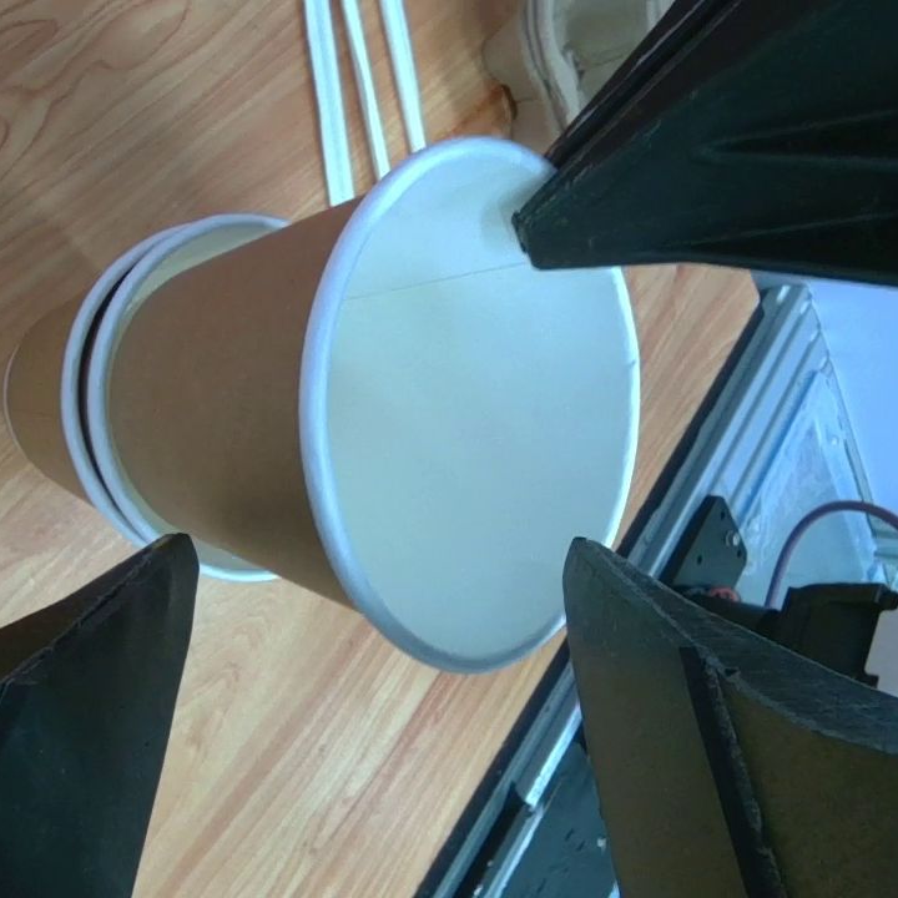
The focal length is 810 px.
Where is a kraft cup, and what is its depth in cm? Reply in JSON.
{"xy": [368, 400], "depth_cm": 17.0}
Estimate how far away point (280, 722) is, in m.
0.33
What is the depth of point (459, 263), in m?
0.15
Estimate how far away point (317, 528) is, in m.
0.11
